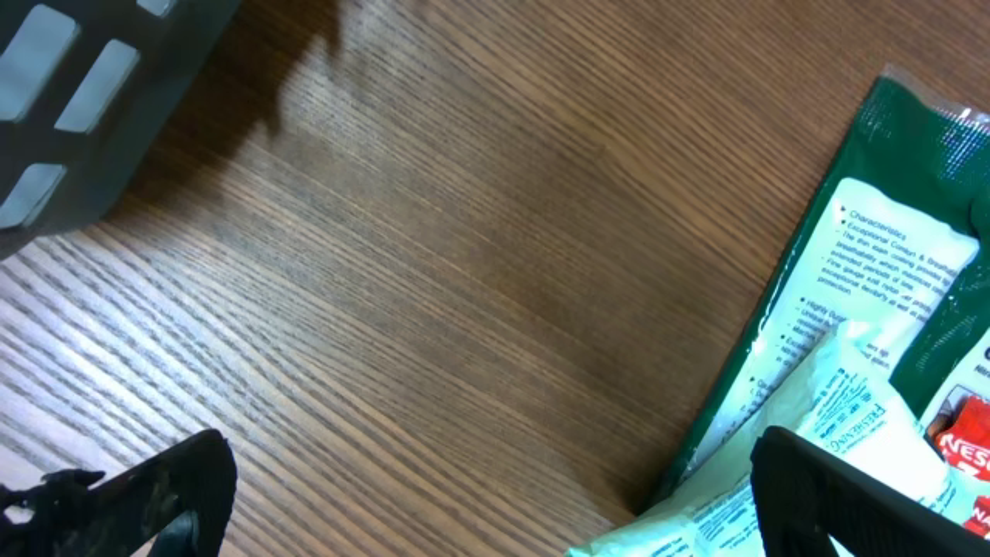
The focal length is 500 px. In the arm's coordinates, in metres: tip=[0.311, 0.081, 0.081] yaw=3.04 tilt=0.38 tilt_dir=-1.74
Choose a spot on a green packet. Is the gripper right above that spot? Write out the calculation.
Green packet: at (885, 262)
Going straight down, the gripper lands at: (488, 351)
Error right in the image ≈ 0.139 m
Error up in the image ≈ 0.034 m
Image right, in the arm's axes = (cos(yaw), sin(yaw)) = (cos(3.04), sin(3.04)) = (-0.995, 0.101)
Image up, in the arm's axes = (-sin(yaw), cos(yaw)) = (-0.101, -0.995)
Move = error right × image right + error up × image up = 0.139 × (-0.995, 0.101) + 0.034 × (-0.101, -0.995) = (-0.142, -0.020) m
Goal = tip + move = (0.311, 0.081) + (-0.142, -0.020) = (0.169, 0.061) m
Length of the move = √((-0.142)² + (-0.020)²) = 0.143 m
Lined up (within 0.02 m)? 0.143 ≥ 0.02, so no
